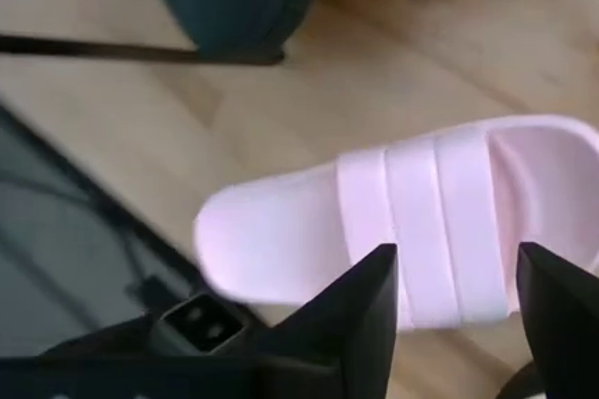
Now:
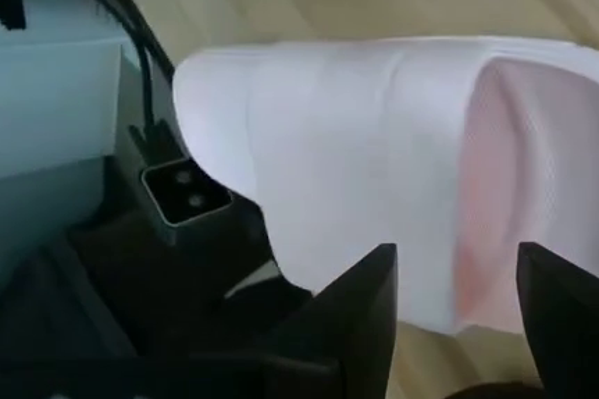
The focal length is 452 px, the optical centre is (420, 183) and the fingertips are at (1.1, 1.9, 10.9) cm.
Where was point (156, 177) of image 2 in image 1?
[174, 317]
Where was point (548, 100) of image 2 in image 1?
[527, 151]
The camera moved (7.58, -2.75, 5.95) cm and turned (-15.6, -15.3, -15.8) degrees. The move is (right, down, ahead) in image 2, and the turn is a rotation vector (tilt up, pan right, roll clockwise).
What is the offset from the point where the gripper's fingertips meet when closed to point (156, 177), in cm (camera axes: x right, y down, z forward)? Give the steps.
Same point in image 1: (174, 317)
Lens distortion: small
Without the rotation = (174, 317) rotated by (15.6, 15.3, 15.8) degrees = (309, 137)
Shift in x = 309 − 156 = 153 px
Pixels from centre = 309 − 420 = -111 px
Depth = (focal length × move right − pixels from centre × move ahead) / shift = (452 × 7.58 − (-111) × 5.95) / 153 = (3426.16 − (-660.45)) / 153 = 4086.61 / 153 = 26.7 cm
Right of the camera ≈ -15.8 cm
Down from the camera ≈ -0.4 cm
Offset = (right, down, depth) − fingertips = (-15.8, -0.4, 26.7) − (1.1, 1.9, 10.9) = (-16.9, -2.3, 15.8) cm
Would the fingertips close on that exact spot? no
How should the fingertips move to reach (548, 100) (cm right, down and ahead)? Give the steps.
Same point in image 1: (527, 151)
Lens distortion: small
Without the rotation = (527, 151) rotated by (15.6, 15.3, 15.8) degrees = (700, 67)
Shift in x = 700 − 548 = 152 px
Pixels from centre = 700 − 420 = 280 px
Depth = (focal length × move right − pixels from centre × move ahead) / shift = (452 × 7.58 − 280 × 5.95) / 152 = (3426.16 − 1666) / 152 = 1760.16 / 152 = 11.6 cm
Right of the camera = (x − centre x) × depth / focal length = (548 − 420) × 11.6 / 452 = 3.3 cm
Down from the camera = (y − centre y) × depth / focal length = (100 − 183) × 11.6 / 452 = -2.1 cm
Offset = (right, down, depth) − fingertips = (3.3, -2.1, 11.6) − (1.1, 1.9, 10.9) = (2.2, -4.0, 0.7) cm
Would the fingertips close on that exact spot? no
